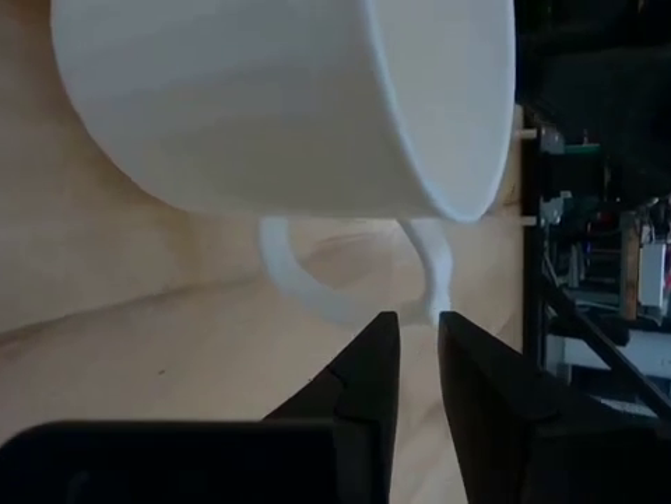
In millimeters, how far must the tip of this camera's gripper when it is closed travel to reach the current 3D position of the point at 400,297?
171

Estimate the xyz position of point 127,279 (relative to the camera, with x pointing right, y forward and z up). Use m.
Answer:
(-0.058, 0.133, -0.008)

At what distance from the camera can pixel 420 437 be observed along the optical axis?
312 mm

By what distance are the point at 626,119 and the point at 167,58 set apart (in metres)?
0.144

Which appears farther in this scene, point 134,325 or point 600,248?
point 600,248

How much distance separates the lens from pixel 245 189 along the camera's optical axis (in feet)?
0.321

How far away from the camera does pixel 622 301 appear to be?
2.006m

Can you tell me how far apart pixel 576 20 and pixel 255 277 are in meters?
0.169

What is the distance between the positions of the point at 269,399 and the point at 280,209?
0.106 m

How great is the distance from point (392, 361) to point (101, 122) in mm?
84

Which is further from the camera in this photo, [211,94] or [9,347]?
[9,347]

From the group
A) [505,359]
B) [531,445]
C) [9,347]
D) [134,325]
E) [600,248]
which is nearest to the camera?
[531,445]

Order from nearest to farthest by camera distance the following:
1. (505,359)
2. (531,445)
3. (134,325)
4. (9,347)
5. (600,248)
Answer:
(531,445), (505,359), (9,347), (134,325), (600,248)

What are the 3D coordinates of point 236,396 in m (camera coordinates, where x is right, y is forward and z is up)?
(-0.036, 0.169, -0.053)

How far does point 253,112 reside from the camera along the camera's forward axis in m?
0.078

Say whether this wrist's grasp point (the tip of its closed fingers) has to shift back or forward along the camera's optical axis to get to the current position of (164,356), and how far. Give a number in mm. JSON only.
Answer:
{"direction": "forward", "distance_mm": 36}

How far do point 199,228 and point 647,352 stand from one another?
4.630 m

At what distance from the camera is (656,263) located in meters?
1.930

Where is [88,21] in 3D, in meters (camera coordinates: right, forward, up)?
(-0.049, 0.095, 0.046)

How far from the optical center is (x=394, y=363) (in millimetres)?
79

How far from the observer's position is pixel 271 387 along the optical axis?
0.184 metres

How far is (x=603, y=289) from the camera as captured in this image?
7.148 ft

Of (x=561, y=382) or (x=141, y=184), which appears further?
(x=141, y=184)

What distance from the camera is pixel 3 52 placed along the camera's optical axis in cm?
10.8

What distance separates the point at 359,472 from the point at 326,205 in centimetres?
5.7

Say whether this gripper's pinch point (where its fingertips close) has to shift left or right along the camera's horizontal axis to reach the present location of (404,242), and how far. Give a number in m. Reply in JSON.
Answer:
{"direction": "right", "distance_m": 0.022}

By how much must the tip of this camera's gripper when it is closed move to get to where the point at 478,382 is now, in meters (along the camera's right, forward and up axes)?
(0.003, -0.035, -0.002)
